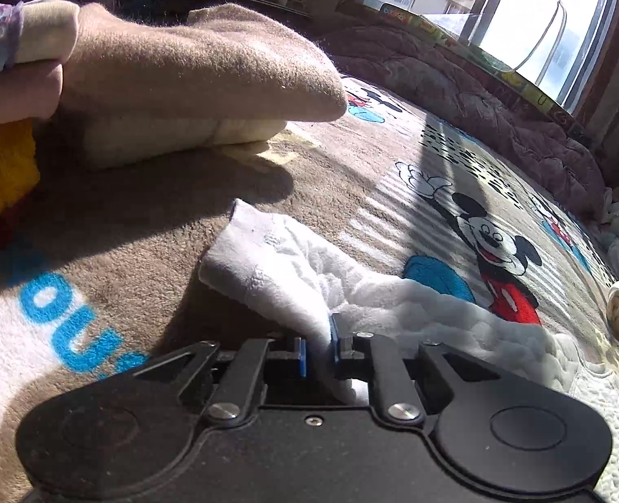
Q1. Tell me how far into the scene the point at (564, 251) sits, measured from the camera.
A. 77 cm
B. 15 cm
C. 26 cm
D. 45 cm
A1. D

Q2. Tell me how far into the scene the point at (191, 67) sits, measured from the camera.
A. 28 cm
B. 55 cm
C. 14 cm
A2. C

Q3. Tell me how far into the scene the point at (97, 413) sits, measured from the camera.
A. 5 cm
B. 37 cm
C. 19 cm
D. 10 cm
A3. A

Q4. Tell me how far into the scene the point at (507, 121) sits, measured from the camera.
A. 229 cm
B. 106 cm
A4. B

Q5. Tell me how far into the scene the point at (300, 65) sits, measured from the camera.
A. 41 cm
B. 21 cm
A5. B

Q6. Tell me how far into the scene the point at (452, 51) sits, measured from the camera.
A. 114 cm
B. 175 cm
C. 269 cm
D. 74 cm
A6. A

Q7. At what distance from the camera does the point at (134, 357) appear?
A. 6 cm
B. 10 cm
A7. B

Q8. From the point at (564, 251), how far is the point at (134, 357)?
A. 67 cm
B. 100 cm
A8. A

